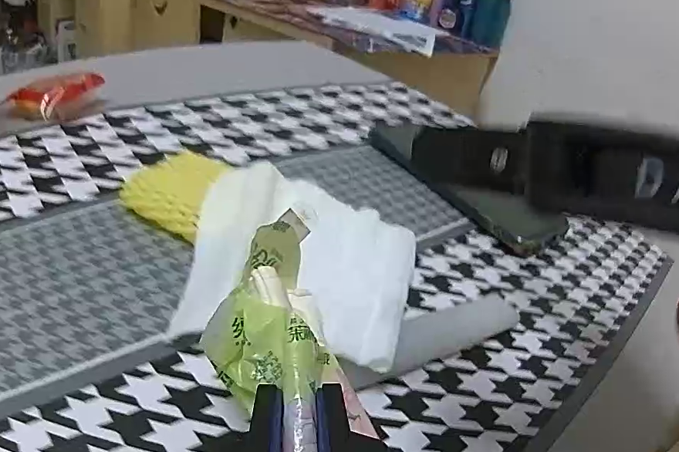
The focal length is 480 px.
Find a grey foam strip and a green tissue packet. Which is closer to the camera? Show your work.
Grey foam strip: pixel (456, 328), depth: about 21.0 cm
Green tissue packet: pixel (255, 341), depth: about 12.6 cm
Compare the depths: 12.6 < 21.0
Answer: green tissue packet
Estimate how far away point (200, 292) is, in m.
0.208
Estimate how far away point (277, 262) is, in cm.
14.5
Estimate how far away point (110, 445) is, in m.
0.149
